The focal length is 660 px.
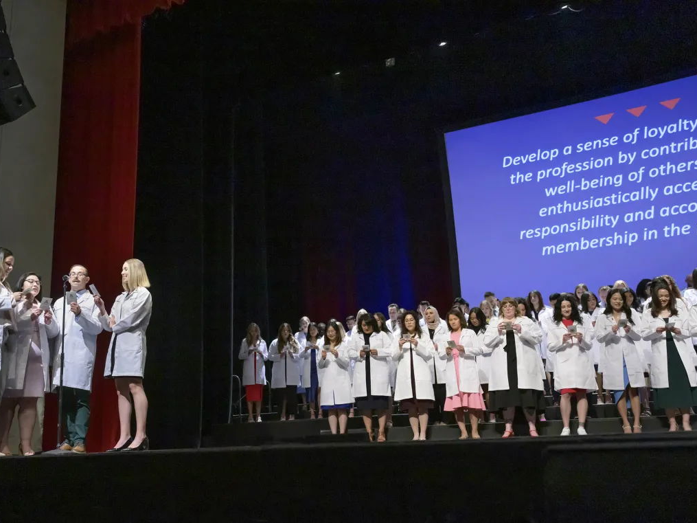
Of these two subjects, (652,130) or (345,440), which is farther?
(652,130)

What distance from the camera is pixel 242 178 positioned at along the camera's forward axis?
10518 millimetres

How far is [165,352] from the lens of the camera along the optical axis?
7.00 metres

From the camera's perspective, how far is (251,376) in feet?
29.0

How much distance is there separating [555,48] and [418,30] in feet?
8.83

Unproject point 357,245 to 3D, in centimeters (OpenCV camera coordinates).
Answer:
(15, -28, 1113)

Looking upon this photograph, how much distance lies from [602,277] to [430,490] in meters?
6.37

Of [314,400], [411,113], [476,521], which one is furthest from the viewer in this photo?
[411,113]

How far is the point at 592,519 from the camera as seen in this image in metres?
2.35

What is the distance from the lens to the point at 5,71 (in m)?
4.77

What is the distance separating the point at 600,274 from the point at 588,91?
2.61 meters

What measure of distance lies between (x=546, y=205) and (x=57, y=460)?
7049 mm

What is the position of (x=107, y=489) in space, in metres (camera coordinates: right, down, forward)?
(-1.28, 1.21, 3.51)

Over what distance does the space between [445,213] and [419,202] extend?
1.66 ft

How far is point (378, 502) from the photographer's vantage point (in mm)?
2896

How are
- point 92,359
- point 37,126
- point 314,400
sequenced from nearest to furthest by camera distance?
point 92,359
point 37,126
point 314,400

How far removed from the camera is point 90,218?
7.34m

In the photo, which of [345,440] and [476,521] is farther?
[345,440]

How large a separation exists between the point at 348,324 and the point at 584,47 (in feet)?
16.4

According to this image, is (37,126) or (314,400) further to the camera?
(314,400)

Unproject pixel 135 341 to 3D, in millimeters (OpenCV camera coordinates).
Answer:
(-1602, 599, 4991)

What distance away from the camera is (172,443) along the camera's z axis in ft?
22.7

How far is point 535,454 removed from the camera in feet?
8.69
